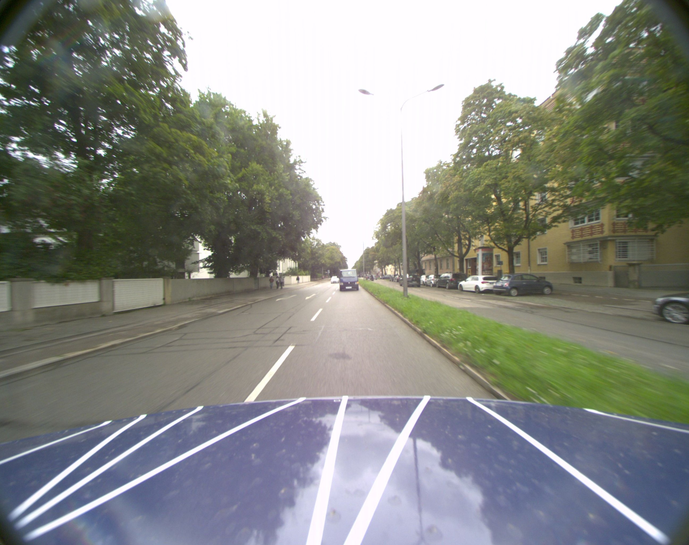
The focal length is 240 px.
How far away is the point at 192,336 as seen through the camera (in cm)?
764

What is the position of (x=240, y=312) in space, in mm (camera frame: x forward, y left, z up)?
(12811, 5592, -1944)

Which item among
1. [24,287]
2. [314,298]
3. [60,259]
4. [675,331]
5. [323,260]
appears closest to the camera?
[675,331]

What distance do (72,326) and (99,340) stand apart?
2.98 metres

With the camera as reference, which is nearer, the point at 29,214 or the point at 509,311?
the point at 29,214

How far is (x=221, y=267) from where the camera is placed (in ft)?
66.8

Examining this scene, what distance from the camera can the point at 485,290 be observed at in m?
18.0

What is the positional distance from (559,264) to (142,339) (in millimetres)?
30451

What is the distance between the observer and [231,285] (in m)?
21.1

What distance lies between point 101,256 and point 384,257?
6380 centimetres

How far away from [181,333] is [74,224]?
4.83 m

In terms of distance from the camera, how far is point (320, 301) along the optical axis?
1508 cm

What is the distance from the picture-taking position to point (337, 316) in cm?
977

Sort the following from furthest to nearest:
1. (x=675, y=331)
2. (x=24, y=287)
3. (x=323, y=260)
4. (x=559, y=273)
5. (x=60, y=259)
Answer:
(x=323, y=260) > (x=559, y=273) > (x=60, y=259) > (x=24, y=287) > (x=675, y=331)

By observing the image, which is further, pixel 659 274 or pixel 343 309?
pixel 659 274

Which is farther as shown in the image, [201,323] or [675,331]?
[201,323]

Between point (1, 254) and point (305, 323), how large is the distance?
9.31 metres

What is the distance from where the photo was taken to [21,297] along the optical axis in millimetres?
7563

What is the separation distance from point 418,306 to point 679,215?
9.04 metres

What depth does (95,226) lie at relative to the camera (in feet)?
31.0

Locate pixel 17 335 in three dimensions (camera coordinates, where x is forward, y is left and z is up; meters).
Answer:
(7.30, 9.92, -1.81)

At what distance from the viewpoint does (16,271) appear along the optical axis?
7554 mm

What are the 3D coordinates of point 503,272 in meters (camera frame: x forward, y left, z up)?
(30.78, -20.05, 0.34)
